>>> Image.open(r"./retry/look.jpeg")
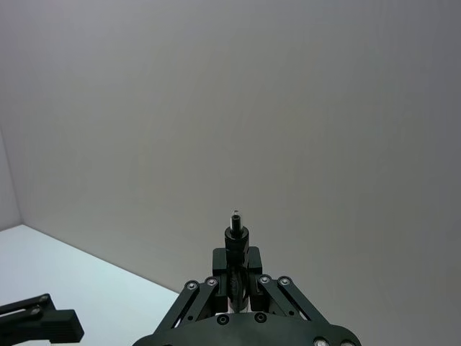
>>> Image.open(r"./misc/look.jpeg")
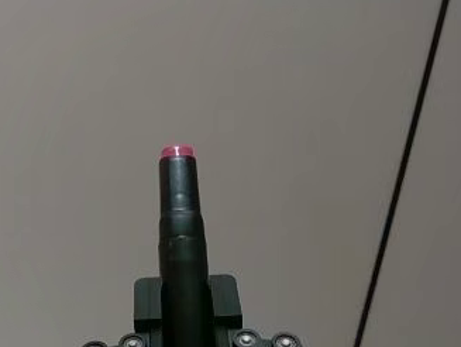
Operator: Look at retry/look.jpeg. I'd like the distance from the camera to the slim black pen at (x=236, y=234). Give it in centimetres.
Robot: 13
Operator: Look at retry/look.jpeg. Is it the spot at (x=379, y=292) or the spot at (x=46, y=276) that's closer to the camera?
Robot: spot at (x=379, y=292)
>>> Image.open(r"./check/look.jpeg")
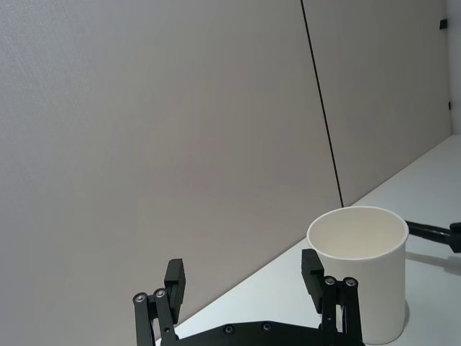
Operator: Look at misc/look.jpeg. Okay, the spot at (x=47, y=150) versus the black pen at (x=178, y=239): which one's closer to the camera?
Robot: black pen at (x=178, y=239)
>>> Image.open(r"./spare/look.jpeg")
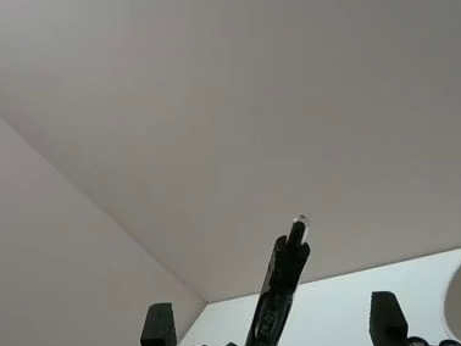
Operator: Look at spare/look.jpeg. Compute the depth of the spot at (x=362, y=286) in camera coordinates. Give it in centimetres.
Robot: 52
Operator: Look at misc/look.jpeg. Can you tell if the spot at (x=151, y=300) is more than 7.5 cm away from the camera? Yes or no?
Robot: Yes.
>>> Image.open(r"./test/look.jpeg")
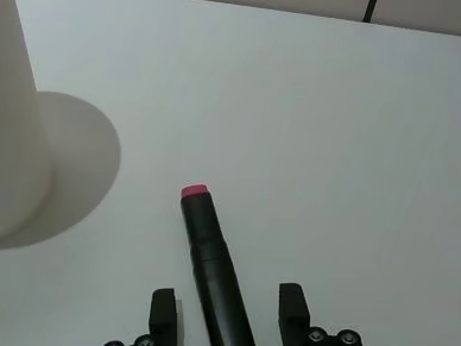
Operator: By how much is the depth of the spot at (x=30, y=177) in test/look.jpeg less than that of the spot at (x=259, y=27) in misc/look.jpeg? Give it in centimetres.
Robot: 13
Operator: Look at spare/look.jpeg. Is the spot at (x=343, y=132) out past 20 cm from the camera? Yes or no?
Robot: Yes.
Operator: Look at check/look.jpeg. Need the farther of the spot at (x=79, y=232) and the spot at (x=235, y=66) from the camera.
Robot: spot at (x=235, y=66)
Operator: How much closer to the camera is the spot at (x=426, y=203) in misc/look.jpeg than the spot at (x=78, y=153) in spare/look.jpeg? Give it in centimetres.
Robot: 45
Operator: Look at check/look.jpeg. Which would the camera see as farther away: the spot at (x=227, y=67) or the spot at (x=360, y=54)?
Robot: spot at (x=360, y=54)
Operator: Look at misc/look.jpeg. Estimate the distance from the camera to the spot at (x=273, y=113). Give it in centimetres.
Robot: 33
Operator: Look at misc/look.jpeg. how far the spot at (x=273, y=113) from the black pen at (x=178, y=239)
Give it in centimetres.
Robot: 18
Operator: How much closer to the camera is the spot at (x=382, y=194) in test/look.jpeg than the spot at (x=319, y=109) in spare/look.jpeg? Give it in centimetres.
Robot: 21
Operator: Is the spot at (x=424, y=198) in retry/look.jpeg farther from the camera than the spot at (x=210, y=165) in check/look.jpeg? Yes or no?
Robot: No.
